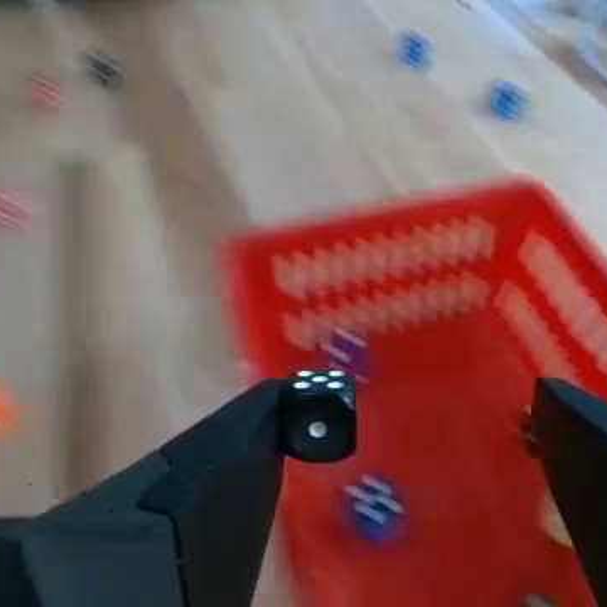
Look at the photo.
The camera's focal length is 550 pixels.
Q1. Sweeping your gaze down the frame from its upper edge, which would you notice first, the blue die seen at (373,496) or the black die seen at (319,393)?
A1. the black die

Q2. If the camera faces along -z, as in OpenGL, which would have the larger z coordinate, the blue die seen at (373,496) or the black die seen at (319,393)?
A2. the black die

